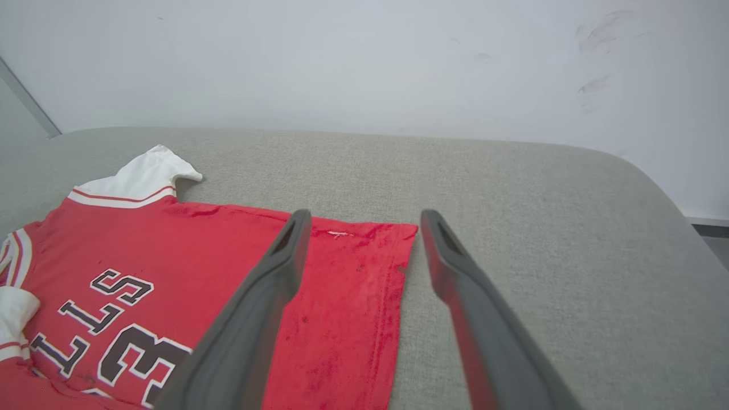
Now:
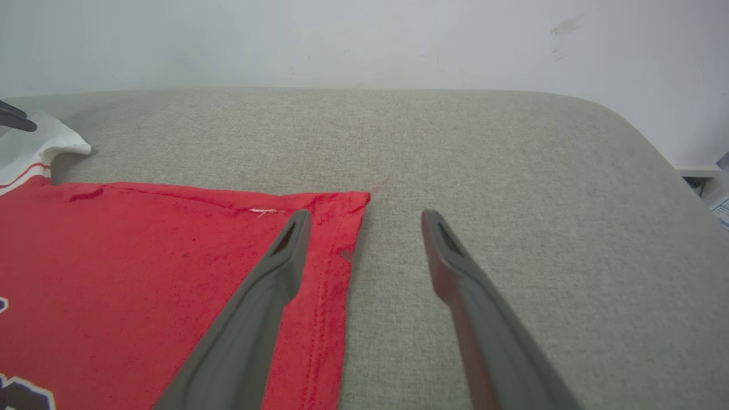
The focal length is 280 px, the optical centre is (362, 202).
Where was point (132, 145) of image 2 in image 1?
[232, 176]
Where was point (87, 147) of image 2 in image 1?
[200, 175]
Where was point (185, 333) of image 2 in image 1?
[284, 317]
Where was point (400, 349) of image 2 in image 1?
[438, 342]
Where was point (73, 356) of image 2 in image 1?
[204, 326]
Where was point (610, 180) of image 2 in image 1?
[620, 227]
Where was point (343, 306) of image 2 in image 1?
[396, 307]
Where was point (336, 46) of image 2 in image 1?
[386, 97]
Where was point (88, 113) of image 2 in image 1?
[192, 146]
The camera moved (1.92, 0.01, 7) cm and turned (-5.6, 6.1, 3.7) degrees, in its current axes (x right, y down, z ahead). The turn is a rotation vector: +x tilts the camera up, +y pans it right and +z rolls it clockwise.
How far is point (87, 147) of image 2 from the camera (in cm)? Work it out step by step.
In image 1: (200, 175)
Lens distortion: too large to triangulate
Estimated depth ≈ 27.5 cm
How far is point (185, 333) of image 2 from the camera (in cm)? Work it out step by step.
In image 1: (284, 317)
Lens distortion: small
Corrected for the turn = (284, 317) rotated by (5.6, -6.1, -3.7) degrees = (261, 295)
Disparity in x = 261 − 185 = 76 px
Pixels from centre = 261 − 362 = -101 px
Depth = (focal length × move right − pixels from centre × move ahead) / disparity = (280 × 1.92 − (-101) × 7) / 76 = (537.6 − (-707)) / 76 = 1244.6 / 76 = 16.4 cm
